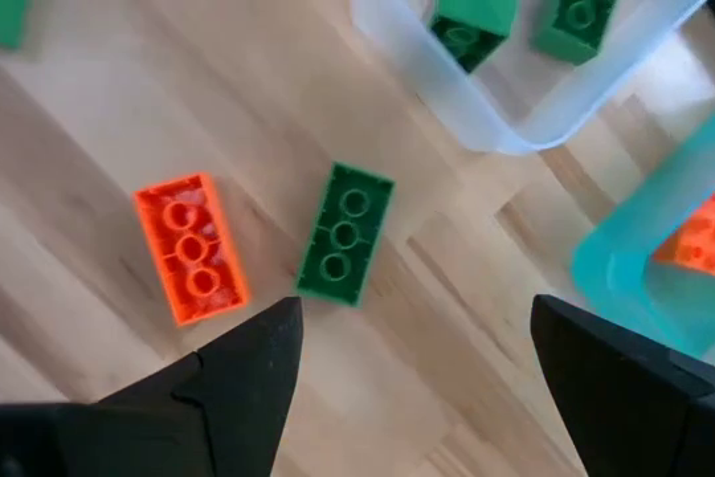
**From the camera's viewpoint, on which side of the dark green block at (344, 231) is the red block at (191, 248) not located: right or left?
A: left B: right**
B

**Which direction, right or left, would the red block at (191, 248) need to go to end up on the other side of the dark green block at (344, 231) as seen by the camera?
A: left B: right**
B

